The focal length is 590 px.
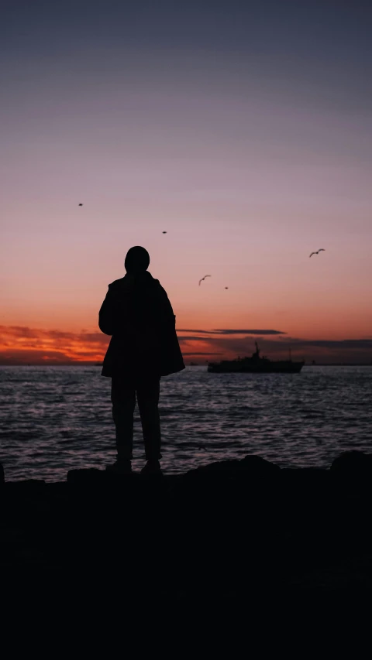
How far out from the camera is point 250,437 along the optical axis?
22.9 metres

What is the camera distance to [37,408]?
41688 mm

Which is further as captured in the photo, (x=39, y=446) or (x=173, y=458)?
(x=39, y=446)

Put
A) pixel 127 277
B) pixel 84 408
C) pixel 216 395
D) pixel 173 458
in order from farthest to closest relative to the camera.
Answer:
pixel 216 395, pixel 84 408, pixel 173 458, pixel 127 277

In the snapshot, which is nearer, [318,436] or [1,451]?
[1,451]

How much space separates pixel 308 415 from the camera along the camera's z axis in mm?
35000

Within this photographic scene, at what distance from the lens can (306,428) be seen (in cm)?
2680

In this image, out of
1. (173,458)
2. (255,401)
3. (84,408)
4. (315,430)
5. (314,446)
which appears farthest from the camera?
(255,401)

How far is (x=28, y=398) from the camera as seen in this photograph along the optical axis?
5519 cm

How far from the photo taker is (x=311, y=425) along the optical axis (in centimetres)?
2836

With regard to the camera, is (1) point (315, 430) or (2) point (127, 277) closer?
(2) point (127, 277)

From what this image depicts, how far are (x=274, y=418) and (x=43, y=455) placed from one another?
688 inches

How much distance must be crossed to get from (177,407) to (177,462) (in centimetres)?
2647

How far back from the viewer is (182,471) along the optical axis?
14570 millimetres

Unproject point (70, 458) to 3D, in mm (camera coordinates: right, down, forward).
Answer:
(-3389, 3763, 17156)

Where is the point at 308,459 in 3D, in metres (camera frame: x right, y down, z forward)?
(3.54, 3.78, 17.02)

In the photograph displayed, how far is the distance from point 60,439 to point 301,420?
45.8 feet

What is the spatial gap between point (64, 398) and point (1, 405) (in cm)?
1193

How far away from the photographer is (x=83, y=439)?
2233 cm

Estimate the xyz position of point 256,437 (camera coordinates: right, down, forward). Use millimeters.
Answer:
(2760, 4193, 22828)

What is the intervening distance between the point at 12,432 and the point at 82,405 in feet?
66.6

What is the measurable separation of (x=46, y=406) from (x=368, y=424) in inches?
951

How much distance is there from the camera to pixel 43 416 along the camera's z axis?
111 feet
